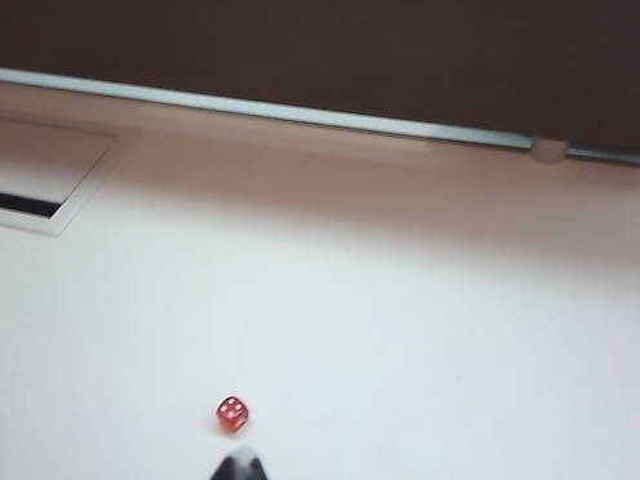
Operator: As seen in the photo, which lies farther from the camera: the spot at (173, 48) or the red dice at (234, 413)? Format: JSON
Robot: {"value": "spot at (173, 48)"}
Operator: What's the depth of the spot at (438, 1) in this frame, in cm? Format: JSON
Robot: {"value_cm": 35.2}
Operator: Guess how far the spot at (140, 327) is from the lens. I need it in cm. Format: JSON
Robot: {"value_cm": 33.9}
Operator: Please tell me the depth of the spot at (528, 138) as seen from the camera. I need it in cm. Format: JSON
Robot: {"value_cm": 43.9}
Operator: Tell me which of the spot at (226, 293) and the spot at (128, 90) is more distant from the lens. Format: JSON
Robot: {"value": "spot at (128, 90)"}
Operator: Camera-to-spot at (27, 60) range, in cm? Format: JSON
Robot: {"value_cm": 48.0}
